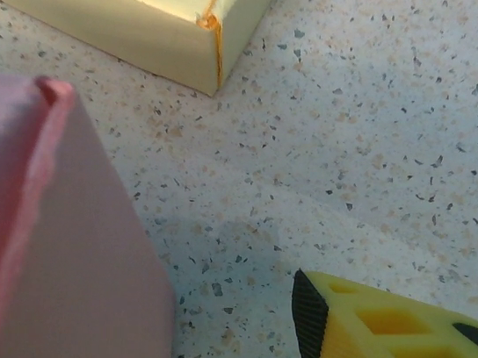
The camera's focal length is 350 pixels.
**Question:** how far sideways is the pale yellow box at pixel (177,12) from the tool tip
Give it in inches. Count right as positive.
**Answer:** -0.5

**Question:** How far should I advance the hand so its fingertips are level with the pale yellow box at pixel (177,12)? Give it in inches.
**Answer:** 1.6

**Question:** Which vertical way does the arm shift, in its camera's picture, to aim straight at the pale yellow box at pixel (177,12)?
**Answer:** up

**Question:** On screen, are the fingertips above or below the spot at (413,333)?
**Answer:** above

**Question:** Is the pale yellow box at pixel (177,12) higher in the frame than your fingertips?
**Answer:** yes

